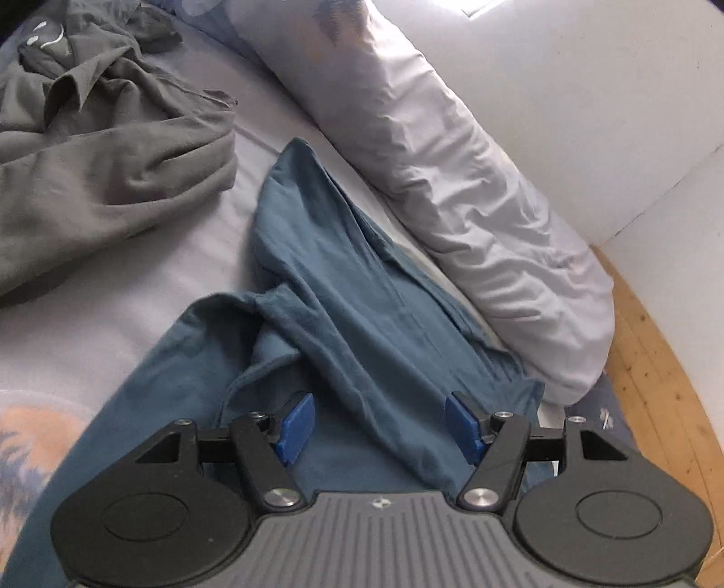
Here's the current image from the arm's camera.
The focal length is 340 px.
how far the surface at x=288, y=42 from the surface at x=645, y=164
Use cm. About 147.9 centimetres.
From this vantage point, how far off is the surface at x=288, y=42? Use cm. About 35.8 centimetres.
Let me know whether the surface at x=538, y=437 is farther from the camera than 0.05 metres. Yes.
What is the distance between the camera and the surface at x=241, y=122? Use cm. About 29.7 centimetres.
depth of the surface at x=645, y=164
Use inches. About 40.3 inches.
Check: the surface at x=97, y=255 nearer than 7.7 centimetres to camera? No.
